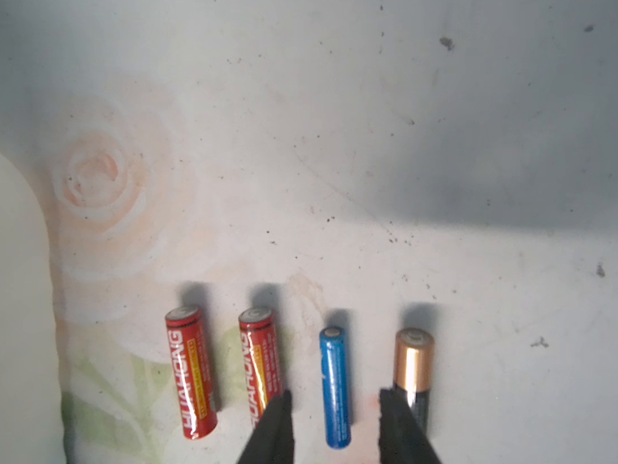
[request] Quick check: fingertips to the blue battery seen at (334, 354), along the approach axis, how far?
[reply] about 40 millimeters
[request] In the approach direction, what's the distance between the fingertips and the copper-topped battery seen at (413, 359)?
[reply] about 34 millimeters
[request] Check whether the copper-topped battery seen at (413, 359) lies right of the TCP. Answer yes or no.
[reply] yes
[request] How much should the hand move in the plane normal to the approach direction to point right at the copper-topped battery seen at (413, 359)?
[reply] right by 32 millimeters, then down by 25 millimeters
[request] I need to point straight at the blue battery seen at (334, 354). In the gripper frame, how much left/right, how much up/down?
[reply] right by 4 millimeters, then down by 29 millimeters
